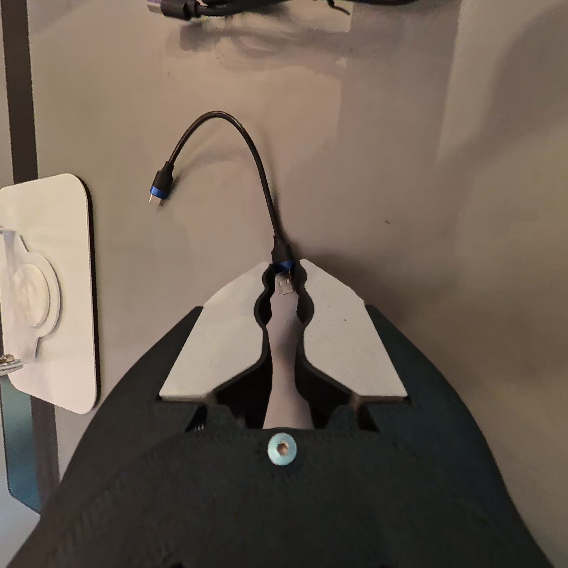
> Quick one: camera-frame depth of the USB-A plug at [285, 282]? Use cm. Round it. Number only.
14
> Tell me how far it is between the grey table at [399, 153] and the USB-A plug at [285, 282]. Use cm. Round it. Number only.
9
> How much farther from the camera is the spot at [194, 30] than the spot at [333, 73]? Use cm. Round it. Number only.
3
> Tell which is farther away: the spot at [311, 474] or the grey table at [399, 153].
grey table at [399, 153]
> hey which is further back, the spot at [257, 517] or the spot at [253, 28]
spot at [253, 28]
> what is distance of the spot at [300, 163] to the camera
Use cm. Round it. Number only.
14
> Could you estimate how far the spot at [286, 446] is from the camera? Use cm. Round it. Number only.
5
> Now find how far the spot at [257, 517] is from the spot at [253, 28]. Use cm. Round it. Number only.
22
